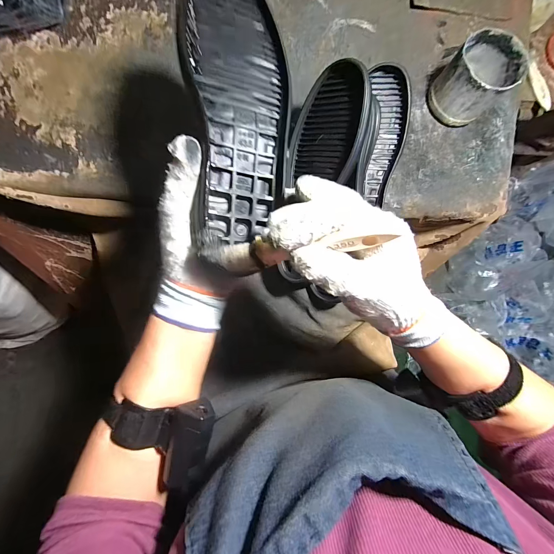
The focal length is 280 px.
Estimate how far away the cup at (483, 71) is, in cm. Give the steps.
Edge pixels: (515, 36), (441, 124)
Actual size ≈ 17.4 cm
Size in pixels = √((515 - 441)² + (124 - 36)²) = 115 px
Depth = focal length × actual size / size in pixels = 280 × 17.4 / 115 = 42.4 cm
